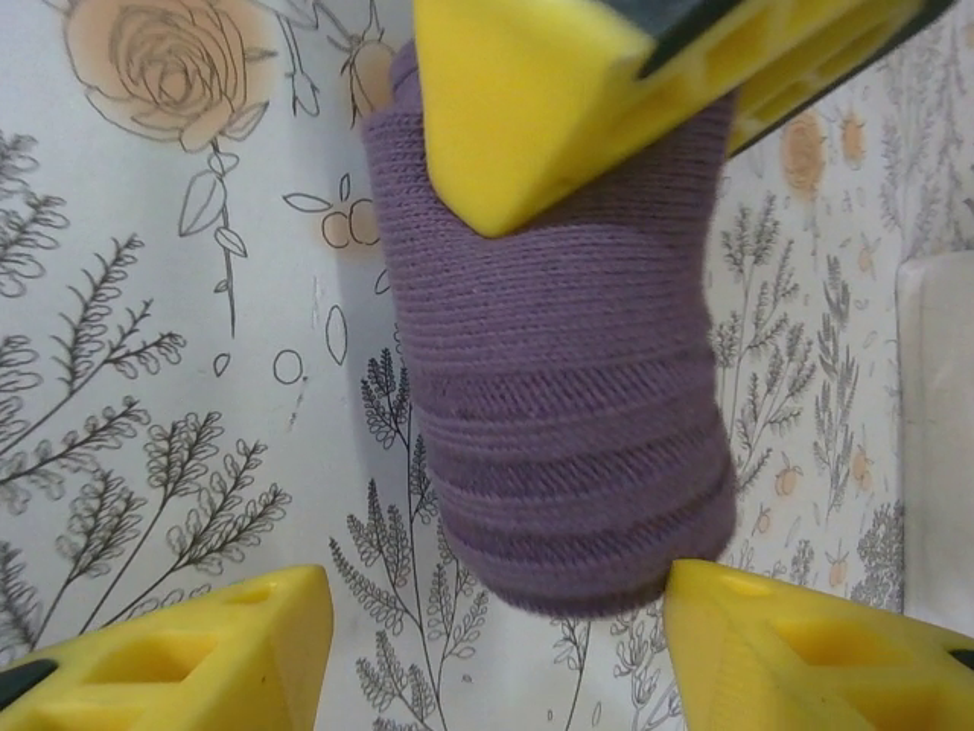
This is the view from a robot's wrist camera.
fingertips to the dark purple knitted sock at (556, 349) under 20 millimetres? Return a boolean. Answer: False
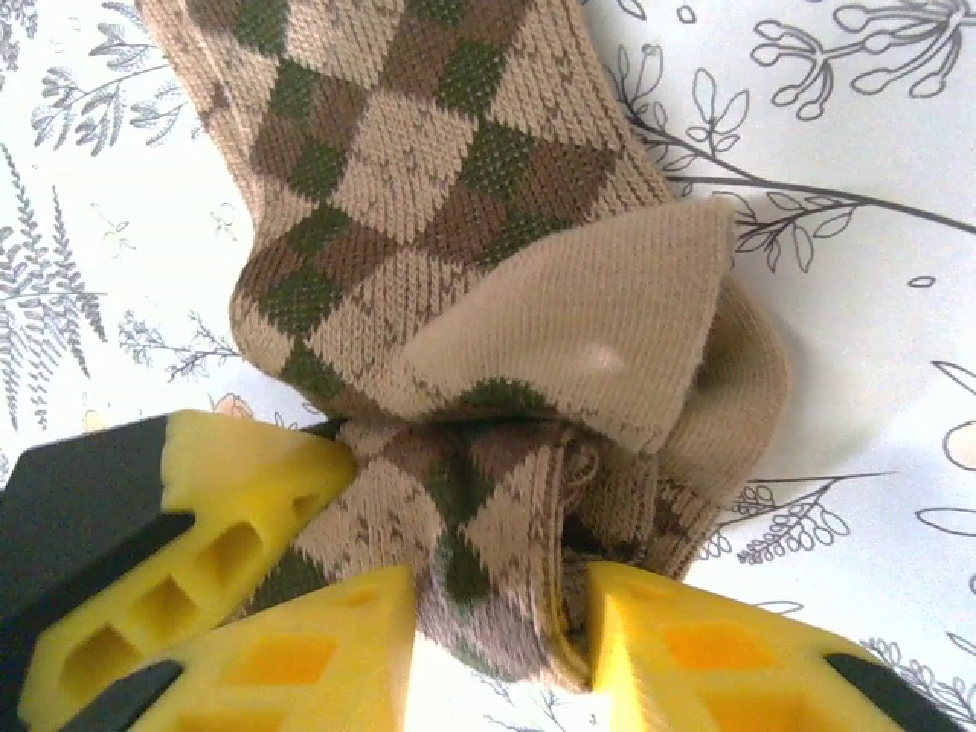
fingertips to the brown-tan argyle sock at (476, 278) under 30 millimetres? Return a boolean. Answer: False
